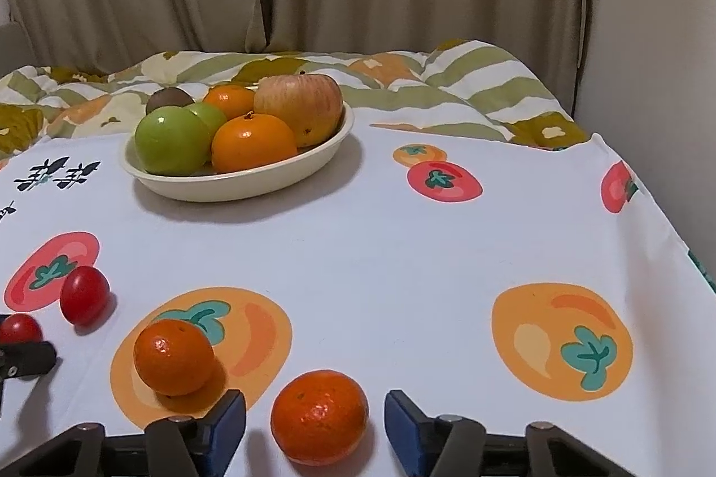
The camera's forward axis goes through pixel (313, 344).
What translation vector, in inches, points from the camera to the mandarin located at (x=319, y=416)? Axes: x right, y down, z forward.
(0.1, 1.6, 5.8)
